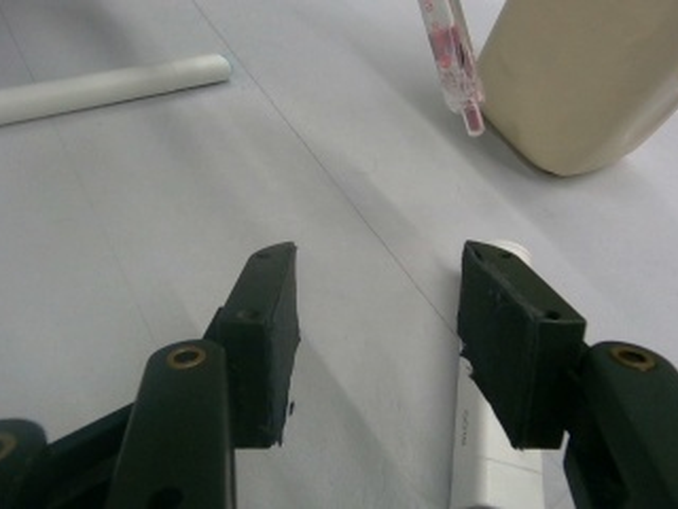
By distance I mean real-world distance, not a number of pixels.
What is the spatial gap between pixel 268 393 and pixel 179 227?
11.0cm

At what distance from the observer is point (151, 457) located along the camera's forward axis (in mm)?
50

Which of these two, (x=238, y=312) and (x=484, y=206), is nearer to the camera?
(x=238, y=312)

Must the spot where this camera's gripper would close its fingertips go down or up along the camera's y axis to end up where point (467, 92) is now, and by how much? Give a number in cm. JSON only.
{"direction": "up", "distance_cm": 6.0}

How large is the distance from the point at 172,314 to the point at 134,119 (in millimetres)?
95

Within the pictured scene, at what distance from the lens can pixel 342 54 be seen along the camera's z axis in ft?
0.846

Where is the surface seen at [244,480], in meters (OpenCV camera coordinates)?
(-0.026, 0.062, 0.126)

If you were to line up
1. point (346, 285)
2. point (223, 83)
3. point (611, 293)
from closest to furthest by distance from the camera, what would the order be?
point (346, 285) → point (611, 293) → point (223, 83)

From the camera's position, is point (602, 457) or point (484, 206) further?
point (484, 206)

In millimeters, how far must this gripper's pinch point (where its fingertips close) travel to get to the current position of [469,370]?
58

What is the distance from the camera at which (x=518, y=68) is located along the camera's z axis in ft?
0.704

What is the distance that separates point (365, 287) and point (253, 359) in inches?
4.01

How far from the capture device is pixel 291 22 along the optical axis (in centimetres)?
26.5

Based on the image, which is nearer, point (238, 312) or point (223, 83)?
point (238, 312)

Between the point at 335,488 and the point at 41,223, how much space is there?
0.130 m

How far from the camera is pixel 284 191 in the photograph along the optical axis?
18.9cm

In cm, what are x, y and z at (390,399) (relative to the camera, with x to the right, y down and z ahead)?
(1.7, 4.7, 14.8)

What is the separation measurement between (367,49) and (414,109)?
0.175 feet

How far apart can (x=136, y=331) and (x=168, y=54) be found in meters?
0.148

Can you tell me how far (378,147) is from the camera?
0.218 meters

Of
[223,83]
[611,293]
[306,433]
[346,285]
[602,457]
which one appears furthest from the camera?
[223,83]

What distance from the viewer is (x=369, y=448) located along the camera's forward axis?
138 millimetres

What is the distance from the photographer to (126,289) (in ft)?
0.491

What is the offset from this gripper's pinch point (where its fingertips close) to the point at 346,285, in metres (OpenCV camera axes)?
(-0.006, 0.005, 0.057)

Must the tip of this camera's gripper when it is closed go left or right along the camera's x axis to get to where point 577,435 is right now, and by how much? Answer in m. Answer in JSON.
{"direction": "right", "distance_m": 0.028}

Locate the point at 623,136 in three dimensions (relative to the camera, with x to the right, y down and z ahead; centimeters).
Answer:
(12.9, -5.3, 20.8)

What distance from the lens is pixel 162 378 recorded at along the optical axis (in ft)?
0.206
